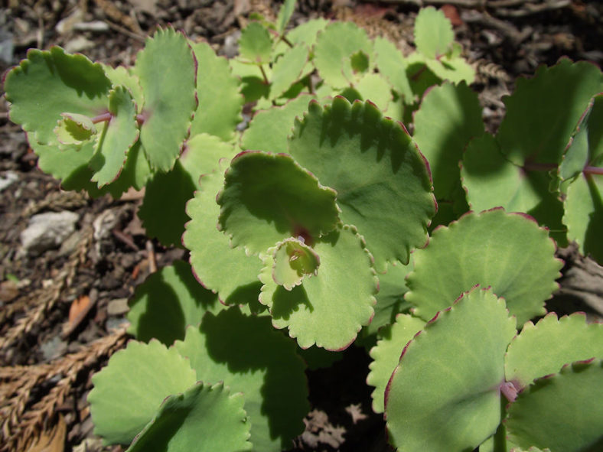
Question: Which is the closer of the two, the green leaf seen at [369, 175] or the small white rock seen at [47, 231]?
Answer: the green leaf

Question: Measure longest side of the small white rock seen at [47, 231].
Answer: ~2 cm

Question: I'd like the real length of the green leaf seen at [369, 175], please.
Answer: ~4 cm

